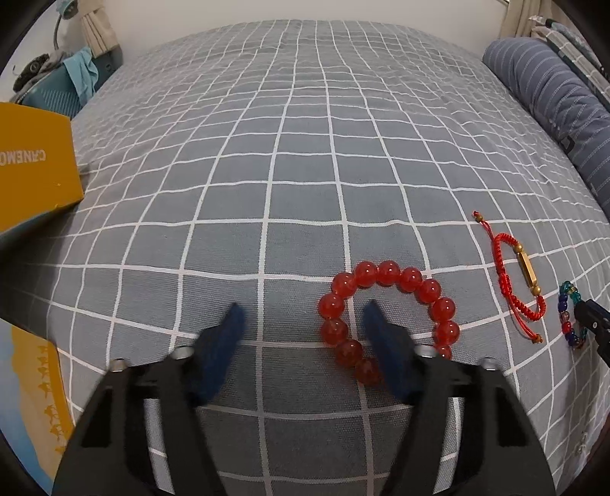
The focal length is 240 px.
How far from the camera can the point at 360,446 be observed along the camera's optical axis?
0.260 feet

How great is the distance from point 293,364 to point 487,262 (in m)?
0.144

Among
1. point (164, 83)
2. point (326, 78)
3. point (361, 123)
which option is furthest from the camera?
point (164, 83)

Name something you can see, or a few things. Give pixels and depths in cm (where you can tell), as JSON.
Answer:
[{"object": "red cord bracelet", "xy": [515, 275]}, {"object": "grey checked bedspread", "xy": [290, 160], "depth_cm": 18.2}, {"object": "red bead bracelet", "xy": [385, 273]}, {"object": "yellow box", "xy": [34, 164]}]

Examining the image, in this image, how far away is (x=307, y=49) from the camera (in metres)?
0.422

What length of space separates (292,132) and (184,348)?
20.5cm

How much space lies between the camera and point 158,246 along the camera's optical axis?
5.43 inches

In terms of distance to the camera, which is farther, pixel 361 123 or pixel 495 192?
pixel 361 123

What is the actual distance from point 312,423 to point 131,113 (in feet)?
1.747

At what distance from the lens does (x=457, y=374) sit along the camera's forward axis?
6.0cm

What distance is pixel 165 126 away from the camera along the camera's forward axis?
0.803 feet

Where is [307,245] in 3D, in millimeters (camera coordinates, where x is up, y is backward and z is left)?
(3, -139, -2)

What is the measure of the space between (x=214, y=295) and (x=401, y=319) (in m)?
0.102

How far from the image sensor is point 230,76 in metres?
0.336

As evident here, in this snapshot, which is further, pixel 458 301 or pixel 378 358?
pixel 458 301

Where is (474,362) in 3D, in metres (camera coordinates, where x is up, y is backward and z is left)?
(-0.063, -0.094, -0.096)

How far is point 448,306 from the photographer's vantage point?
0.359ft

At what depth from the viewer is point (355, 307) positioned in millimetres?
119
